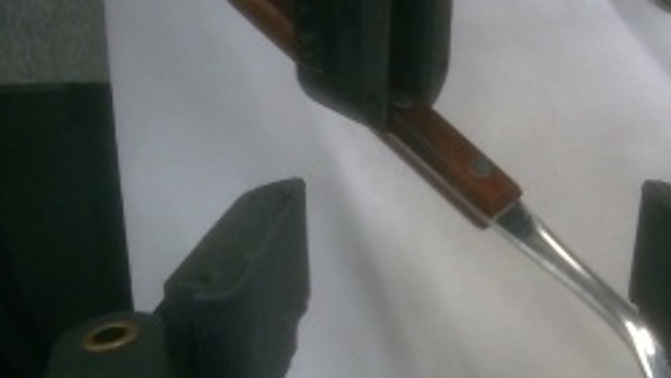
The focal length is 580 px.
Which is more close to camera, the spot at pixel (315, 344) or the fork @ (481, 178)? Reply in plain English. The fork @ (481, 178), I think.
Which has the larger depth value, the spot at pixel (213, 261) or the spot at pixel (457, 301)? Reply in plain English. It's the spot at pixel (457, 301).
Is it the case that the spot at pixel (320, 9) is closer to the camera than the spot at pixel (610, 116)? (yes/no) yes
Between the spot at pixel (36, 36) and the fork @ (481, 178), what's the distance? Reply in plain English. Best guess: 44.3 inches.
